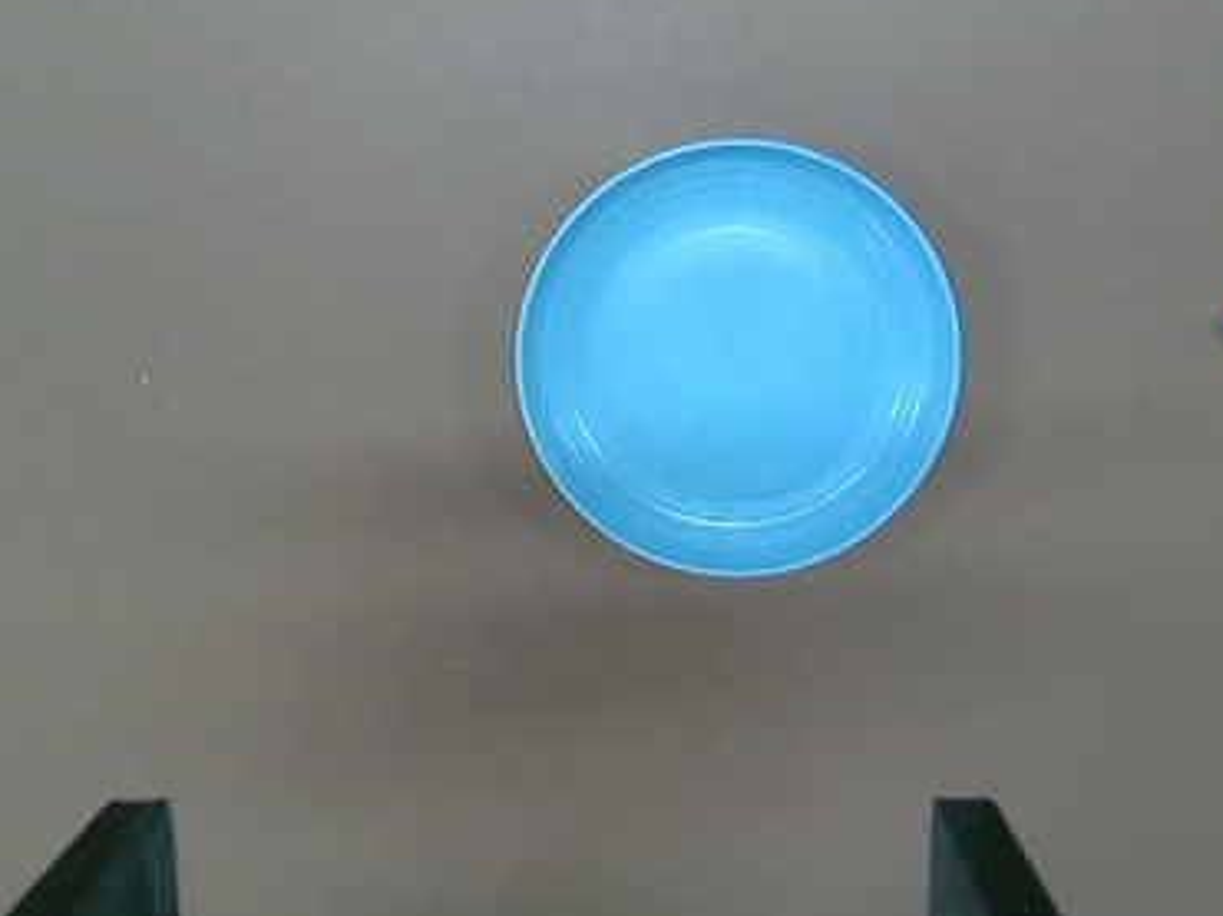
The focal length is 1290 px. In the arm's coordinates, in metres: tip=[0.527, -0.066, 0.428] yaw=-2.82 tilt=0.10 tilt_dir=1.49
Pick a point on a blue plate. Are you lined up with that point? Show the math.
Blue plate: at (742, 315)
Spot straight below the gripper: (651, 315)
Gap right in the picture ≈ 0.041 m
Gap up in the picture ≈ -0.001 m
Picture right, in the arm's axes = (cos(yaw), sin(yaw)) = (cos(-2.82), sin(-2.82)) = (-0.949, -0.316)
Picture up, in the arm's axes = (-sin(yaw), cos(yaw)) = (0.316, -0.949)
Move = gap right × picture right + gap up × picture up = 0.041 × (-0.949, -0.316) + (-0.001) × (0.316, -0.949) = (-0.039, -0.012) m
New position = tip + move = (0.527, -0.066) + (-0.039, -0.012) = (0.488, -0.078) m
Distance to move = √((-0.039)² + (-0.012)²) = 0.041 m
Lined up (within 0.02 m)? 0.041 ≥ 0.02, so no
